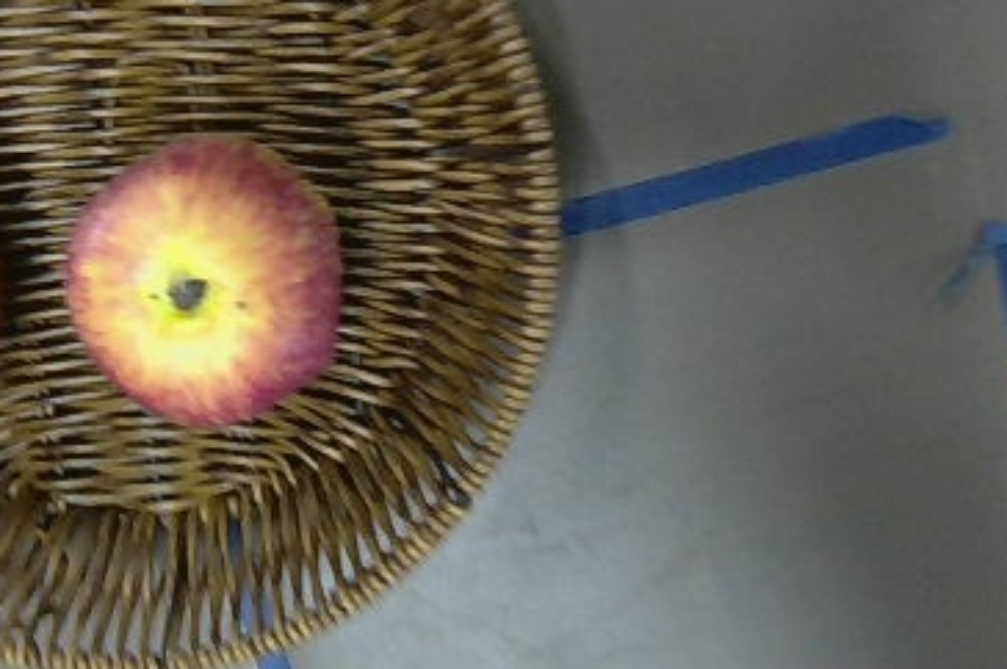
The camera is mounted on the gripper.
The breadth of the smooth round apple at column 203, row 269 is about 2.6 inches.
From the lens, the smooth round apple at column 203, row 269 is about 11.8 inches away.
